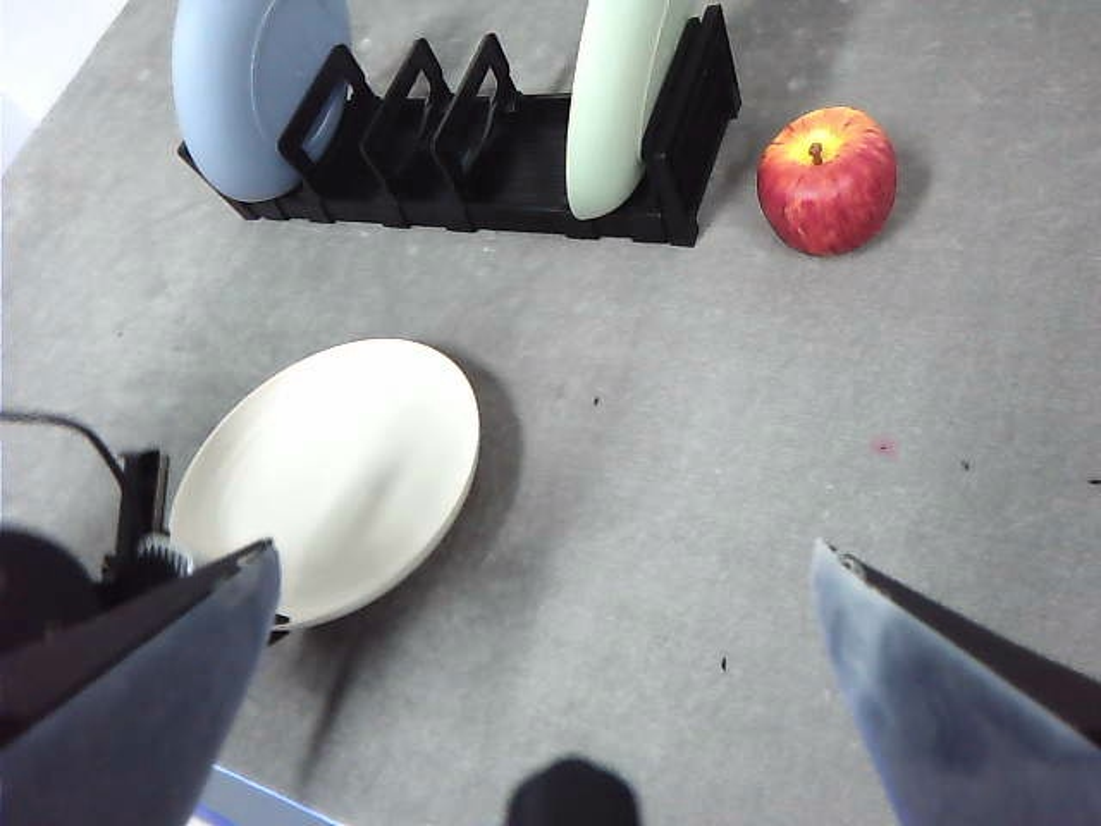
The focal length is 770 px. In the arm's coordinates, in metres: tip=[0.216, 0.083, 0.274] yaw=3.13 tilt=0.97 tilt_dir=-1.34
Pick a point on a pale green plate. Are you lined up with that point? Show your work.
Pale green plate: pixel (609, 104)
Going straight down, the gripper lands at: (750, 766)
Gap right in the picture ≈ -0.016 m
Gap up in the picture ≈ 0.274 m
Picture right, in the arm's axes = (cos(yaw), sin(yaw)) = (cos(3.13), sin(3.13)) = (-1.000, 0.012)
Picture up, in the arm's axes = (-sin(yaw), cos(yaw)) = (-0.012, -1.000)
Move = gap right * picture right + gap up * picture up = -0.016 * (-1.000, 0.012) + 0.274 * (-0.012, -1.000) = (0.013, -0.274) m
Target = tip + move = (0.216, 0.083) + (0.013, -0.274) = (0.229, -0.191) m
Distance to move = sqrt(0.013^2 + (-0.274)^2) = 0.274 m
Lined up (within 0.02 m)? 0.274 >= 0.02, so no
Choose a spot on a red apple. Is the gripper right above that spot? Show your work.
Red apple: pixel (828, 181)
Going straight down, the gripper lands at: (750, 766)
Gap right in the picture ≈ 0.080 m
Gap up in the picture ≈ 0.263 m
Picture right, in the arm's axes = (cos(yaw), sin(yaw)) = (cos(3.13), sin(3.13)) = (-1.000, 0.012)
Picture up, in the arm's axes = (-sin(yaw), cos(yaw)) = (-0.012, -1.000)
Move = gap right * picture right + gap up * picture up = 0.080 * (-1.000, 0.012) + 0.263 * (-0.012, -1.000) = (-0.083, -0.262) m
Target = tip + move = (0.216, 0.083) + (-0.083, -0.262) = (0.133, -0.179) m
Distance to move = sqrt((-0.083)^2 + (-0.262)^2) = 0.275 m
Lined up (within 0.02 m)? 0.275 >= 0.02, so no
